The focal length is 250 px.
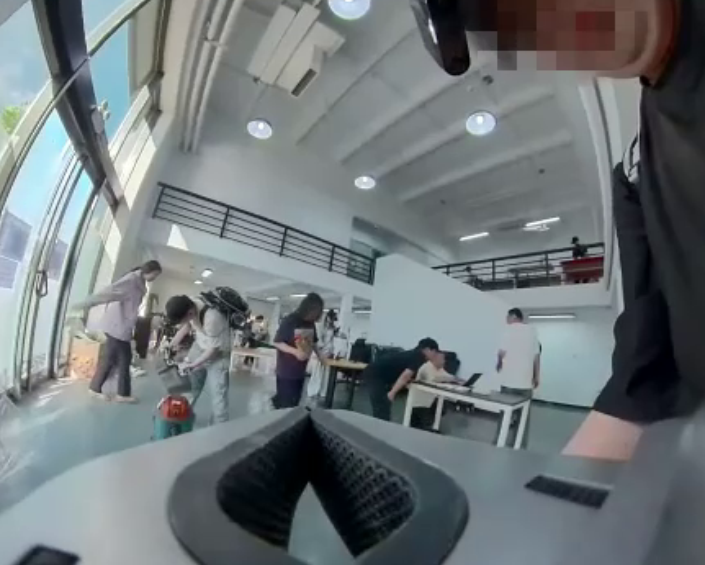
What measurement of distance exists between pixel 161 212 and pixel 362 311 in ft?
21.18

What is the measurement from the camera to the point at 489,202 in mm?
7772

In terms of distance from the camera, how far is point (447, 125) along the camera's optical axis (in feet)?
17.45

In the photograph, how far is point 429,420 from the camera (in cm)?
291.4

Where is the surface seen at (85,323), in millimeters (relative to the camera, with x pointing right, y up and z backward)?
(-3696, -572, -2231)

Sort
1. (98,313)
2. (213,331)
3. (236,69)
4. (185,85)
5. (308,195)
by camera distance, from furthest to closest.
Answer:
(308,195) > (236,69) > (185,85) > (98,313) > (213,331)

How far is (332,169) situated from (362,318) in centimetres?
479.3

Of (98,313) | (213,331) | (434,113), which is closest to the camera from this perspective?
(213,331)

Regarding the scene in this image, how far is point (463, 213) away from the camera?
340.12 inches

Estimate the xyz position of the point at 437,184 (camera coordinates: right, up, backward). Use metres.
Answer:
(2.647, 2.969, -7.303)

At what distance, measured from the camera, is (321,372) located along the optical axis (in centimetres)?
413.7

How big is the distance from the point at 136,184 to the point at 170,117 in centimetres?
149.0

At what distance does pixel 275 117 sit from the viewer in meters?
5.20

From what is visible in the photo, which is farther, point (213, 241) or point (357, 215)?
point (357, 215)

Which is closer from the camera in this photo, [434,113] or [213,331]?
[213,331]

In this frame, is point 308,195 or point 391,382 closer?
point 391,382

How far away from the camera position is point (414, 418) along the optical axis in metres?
2.91

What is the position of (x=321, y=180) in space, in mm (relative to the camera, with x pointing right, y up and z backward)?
(-816, 2885, -6698)

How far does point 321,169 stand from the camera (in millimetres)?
6709

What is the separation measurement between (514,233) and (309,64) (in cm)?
902.5

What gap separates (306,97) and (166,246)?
444.0cm

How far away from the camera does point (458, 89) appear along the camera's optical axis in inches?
170.69

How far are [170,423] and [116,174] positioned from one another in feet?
10.56
